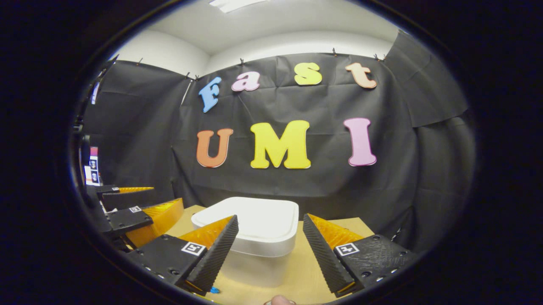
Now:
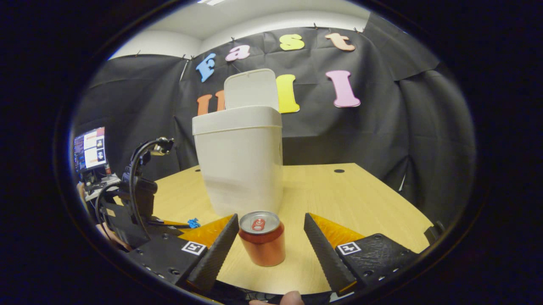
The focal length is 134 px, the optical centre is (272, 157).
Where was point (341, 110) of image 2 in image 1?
[355, 168]
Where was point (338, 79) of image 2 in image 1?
[356, 130]
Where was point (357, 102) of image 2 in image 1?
[373, 160]
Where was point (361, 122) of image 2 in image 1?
[373, 178]
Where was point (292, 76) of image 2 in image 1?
[306, 123]
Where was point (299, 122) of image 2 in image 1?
[309, 180]
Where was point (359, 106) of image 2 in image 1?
[374, 164]
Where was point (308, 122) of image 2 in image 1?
[318, 181]
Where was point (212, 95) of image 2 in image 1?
[213, 132]
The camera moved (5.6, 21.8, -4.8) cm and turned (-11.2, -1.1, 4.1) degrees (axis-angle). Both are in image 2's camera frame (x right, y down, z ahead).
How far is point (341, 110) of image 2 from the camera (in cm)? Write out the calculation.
In image 1: (355, 168)
Lens distortion: too large to triangulate
Estimated depth ≈ 65.4 cm
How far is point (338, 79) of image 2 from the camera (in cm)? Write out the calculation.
In image 1: (356, 130)
Lens distortion: too large to triangulate
Estimated depth ≈ 60.9 cm
